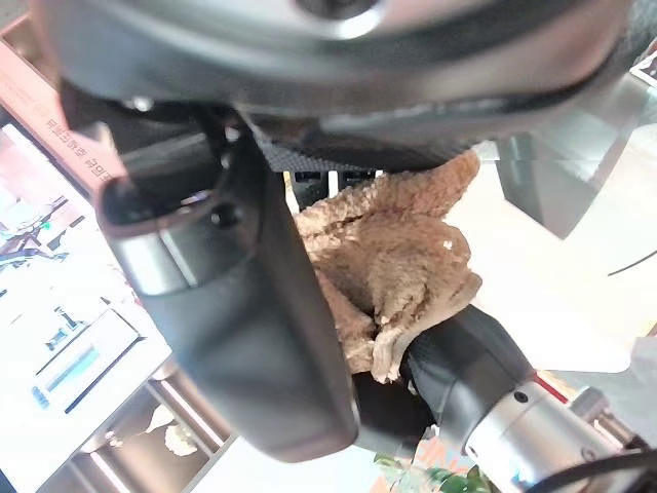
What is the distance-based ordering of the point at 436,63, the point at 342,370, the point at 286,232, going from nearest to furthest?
the point at 436,63 < the point at 286,232 < the point at 342,370

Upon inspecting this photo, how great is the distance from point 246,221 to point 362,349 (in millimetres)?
99

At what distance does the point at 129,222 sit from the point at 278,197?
0.027 metres

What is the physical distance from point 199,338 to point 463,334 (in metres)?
0.132

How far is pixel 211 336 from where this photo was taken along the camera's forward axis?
0.065 metres

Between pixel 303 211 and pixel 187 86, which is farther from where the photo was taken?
pixel 303 211

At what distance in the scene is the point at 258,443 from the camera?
0.090m

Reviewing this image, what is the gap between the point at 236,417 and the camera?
82mm

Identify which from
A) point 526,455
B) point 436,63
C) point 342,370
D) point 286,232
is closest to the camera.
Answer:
point 436,63

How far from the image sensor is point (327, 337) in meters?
0.083

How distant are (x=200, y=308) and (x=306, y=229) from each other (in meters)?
0.061

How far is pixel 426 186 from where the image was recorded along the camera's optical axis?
3.98 inches

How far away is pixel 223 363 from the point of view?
0.070 meters

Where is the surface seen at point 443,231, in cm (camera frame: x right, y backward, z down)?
(4.3, -11.4, -0.9)

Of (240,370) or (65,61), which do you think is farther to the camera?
(240,370)

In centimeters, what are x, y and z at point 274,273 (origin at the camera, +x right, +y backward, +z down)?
(-1.1, -6.1, 0.4)

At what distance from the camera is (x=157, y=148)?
50 mm

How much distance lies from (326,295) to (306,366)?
1.86 inches

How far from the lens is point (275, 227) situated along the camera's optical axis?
0.062m

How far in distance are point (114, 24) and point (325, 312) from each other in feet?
0.224

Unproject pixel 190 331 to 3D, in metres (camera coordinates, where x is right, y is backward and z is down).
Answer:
(-0.028, -0.064, 0.015)

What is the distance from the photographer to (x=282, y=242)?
64 mm
